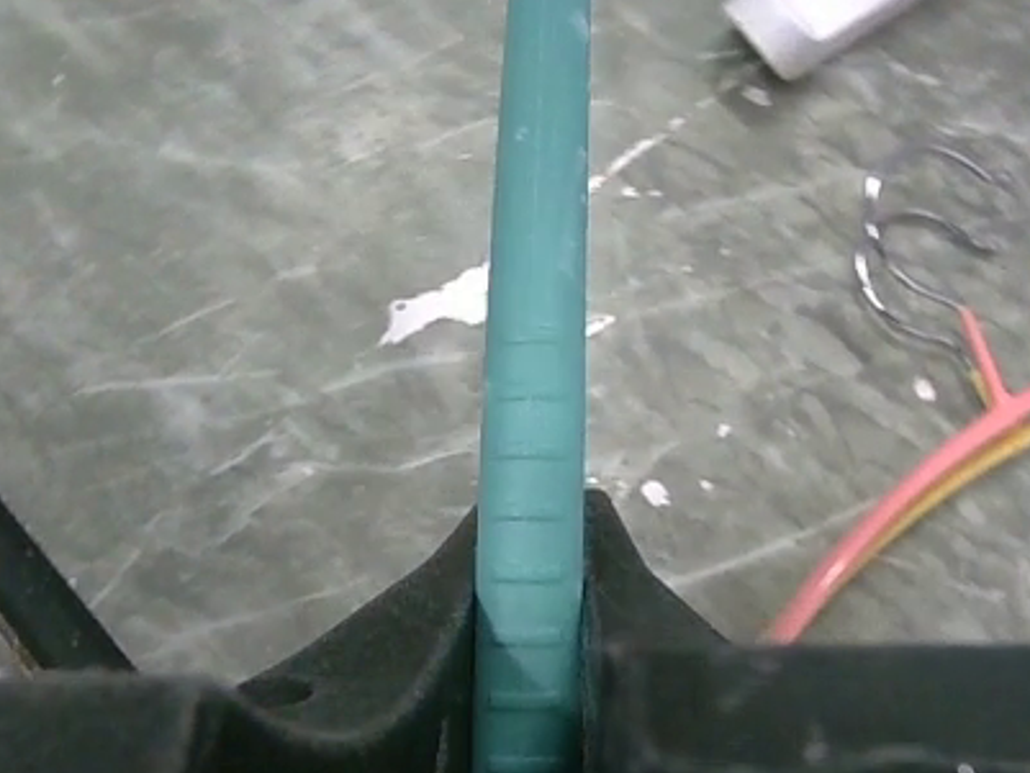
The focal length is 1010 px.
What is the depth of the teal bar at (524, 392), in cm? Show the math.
Physical size ≈ 1.1 cm
Endpoints: (487, 392), (585, 393)
Size in pixels = √((585 − 487)² + (393 − 392)²) = 98 px
Depth = focal length × physical size ÷ size in pixels = 1010 × 1.1 ÷ 98 = 11.3 cm
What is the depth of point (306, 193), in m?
0.30
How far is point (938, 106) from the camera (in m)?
0.35
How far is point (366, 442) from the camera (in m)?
0.28
